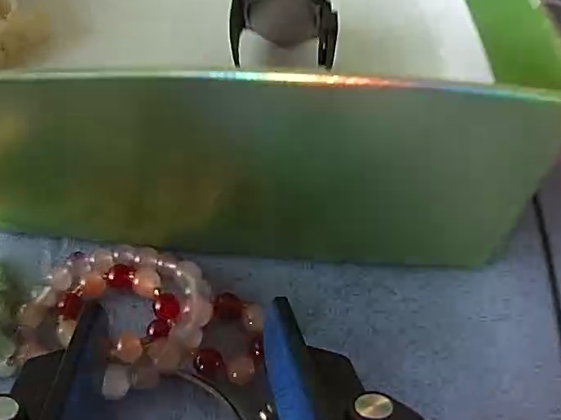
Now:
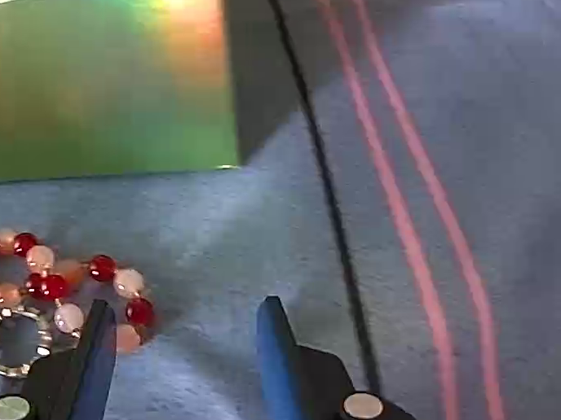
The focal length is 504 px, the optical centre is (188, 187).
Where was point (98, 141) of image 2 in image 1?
[362, 231]
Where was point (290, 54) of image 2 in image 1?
hidden
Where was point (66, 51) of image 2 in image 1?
[393, 145]
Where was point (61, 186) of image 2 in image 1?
[291, 266]
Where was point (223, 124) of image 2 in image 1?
[494, 231]
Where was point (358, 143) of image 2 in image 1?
out of view
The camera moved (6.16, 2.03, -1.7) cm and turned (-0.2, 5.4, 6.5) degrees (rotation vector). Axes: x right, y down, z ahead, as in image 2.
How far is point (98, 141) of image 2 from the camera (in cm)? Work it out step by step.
Match in image 1: (362, 231)
Lens distortion: too large to triangulate
Depth by eye ≈ 14.8 cm
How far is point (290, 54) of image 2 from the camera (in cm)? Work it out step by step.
Match in image 1: hidden, so can't triangulate
Depth by eye ≈ 18.4 cm
